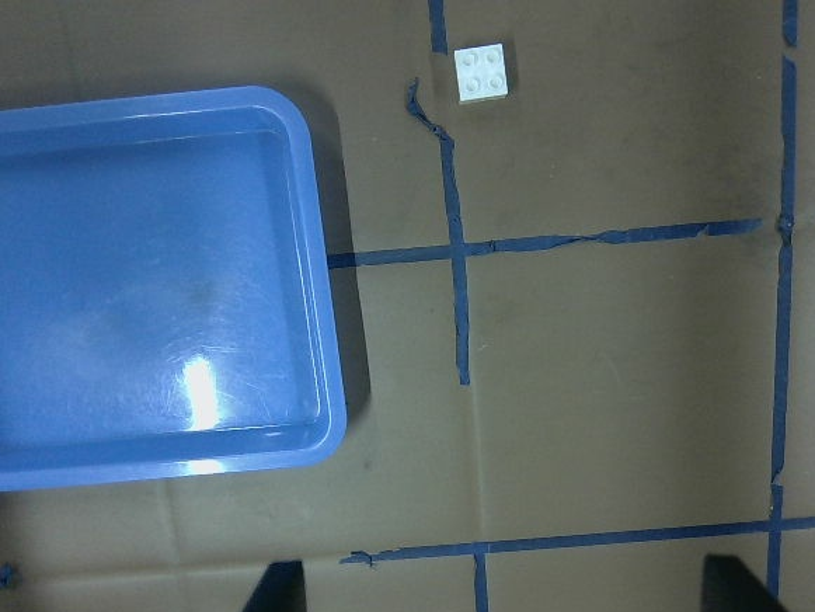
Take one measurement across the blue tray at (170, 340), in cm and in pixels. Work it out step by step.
Actual size ≈ 26.2 cm
Edges: (142, 97), (175, 475)
Apparent size = √((175 - 142)² + (475 - 97)²) = 379 px
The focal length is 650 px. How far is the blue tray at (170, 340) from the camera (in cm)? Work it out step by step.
Distance from the camera = focal length · actual size / apparent size = 650 · 26.2 / 379 = 44.9 cm
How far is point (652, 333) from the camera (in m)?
0.483
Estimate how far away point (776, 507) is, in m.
0.514
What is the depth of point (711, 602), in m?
0.140
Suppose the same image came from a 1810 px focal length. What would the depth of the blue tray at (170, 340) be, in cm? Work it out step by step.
Distance from the camera = focal length · actual size / apparent size = 1810 · 26.2 / 379 = 125.1 cm
